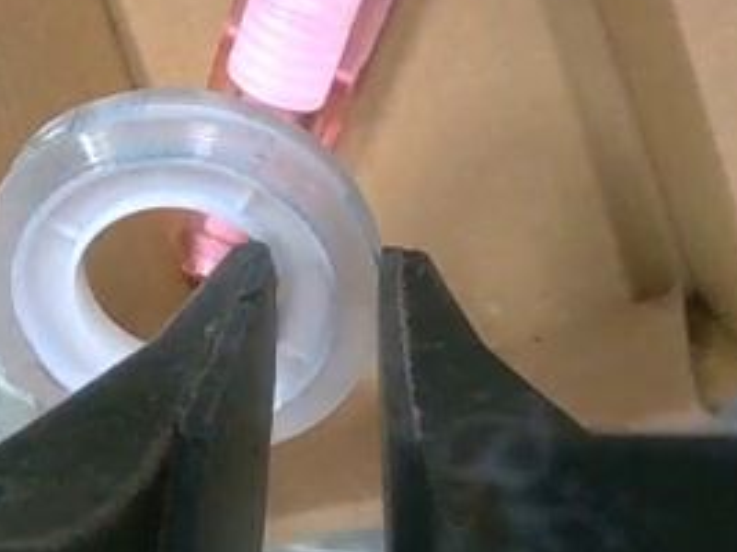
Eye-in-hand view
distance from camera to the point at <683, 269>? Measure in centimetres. 20.8
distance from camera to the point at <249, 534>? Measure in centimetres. 12.1
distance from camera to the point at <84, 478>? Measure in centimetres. 8.0
